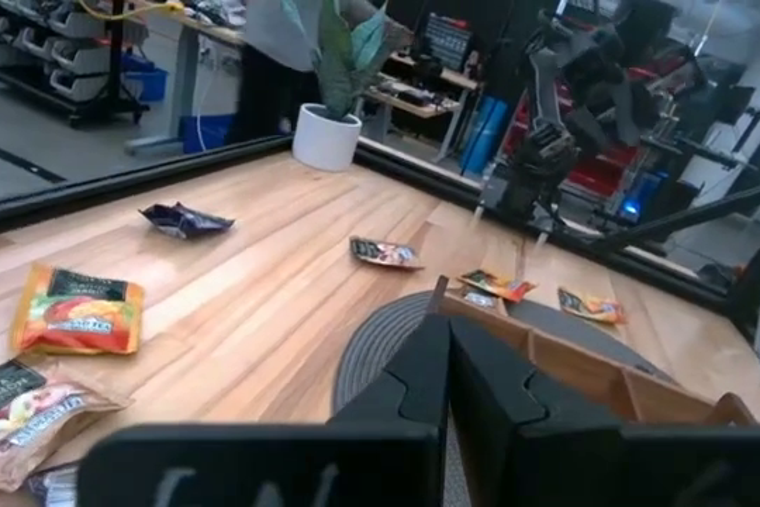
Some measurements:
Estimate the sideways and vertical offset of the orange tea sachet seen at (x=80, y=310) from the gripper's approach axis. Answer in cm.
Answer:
Left 21.8 centimeters; down 7.4 centimeters.
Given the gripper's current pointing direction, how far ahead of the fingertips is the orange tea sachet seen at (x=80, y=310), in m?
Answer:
Around 0.160 meters.
